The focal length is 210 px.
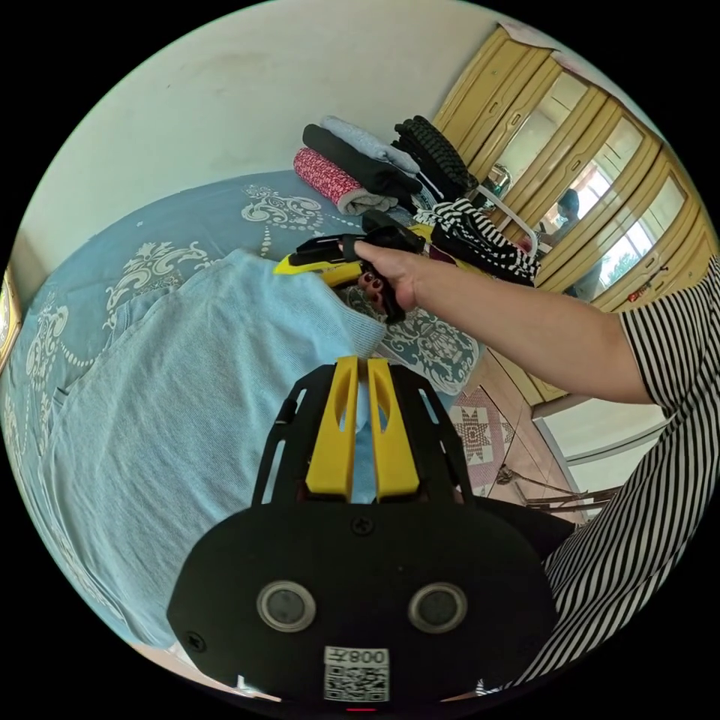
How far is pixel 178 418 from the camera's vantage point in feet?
0.772

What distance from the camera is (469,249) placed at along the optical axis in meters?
0.544

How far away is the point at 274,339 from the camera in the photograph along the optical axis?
1.128 ft

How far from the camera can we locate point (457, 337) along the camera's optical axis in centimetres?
53.3

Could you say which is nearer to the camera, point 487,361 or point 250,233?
point 250,233

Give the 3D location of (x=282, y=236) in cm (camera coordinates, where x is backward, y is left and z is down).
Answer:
(-52.5, 23.5, -38.2)

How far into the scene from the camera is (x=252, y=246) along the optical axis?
1.558 ft

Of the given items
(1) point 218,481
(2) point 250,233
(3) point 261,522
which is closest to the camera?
(3) point 261,522

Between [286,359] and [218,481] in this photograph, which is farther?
[286,359]

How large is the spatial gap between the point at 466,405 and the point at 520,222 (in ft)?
4.217

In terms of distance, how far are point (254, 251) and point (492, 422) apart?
160.2cm

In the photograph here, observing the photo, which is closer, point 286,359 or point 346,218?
point 286,359

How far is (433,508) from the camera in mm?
50

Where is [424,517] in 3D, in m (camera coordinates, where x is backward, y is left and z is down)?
(-0.048, -0.017, 0.042)

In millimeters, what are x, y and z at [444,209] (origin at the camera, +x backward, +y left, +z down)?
(-565, -281, -533)

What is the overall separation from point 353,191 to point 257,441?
0.814 m

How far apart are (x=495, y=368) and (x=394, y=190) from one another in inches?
57.70

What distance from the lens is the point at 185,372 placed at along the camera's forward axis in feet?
0.884

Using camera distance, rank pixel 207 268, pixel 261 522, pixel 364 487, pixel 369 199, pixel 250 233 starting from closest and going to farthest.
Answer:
pixel 261 522 → pixel 364 487 → pixel 207 268 → pixel 250 233 → pixel 369 199

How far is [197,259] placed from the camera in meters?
0.401

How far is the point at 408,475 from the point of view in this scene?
65 millimetres

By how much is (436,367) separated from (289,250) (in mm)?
494

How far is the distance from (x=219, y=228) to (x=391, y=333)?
59.6cm
